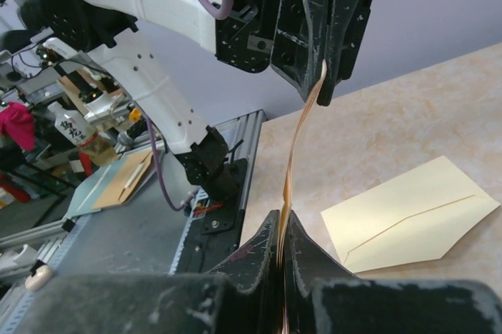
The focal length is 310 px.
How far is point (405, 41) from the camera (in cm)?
71.8
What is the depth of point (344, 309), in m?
0.031
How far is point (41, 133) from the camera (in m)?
2.612
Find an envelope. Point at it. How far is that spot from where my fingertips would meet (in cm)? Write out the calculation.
Where the fingertips would meet: at (282, 216), depth ≈ 14.9 cm
Envelope: at (398, 225), depth ≈ 43.8 cm
Forward = object depth - fingertip depth = 43.8 - 14.9 = 28.9 cm
Right of the fingertips ≈ 15.7 cm
Down from the fingertips ≈ 5.3 cm
Total distance = sqrt(forward^2 + right^2 + down^2) = sqrt(28.9^2 + 15.7^2 + 5.3^2) = 33.3 cm
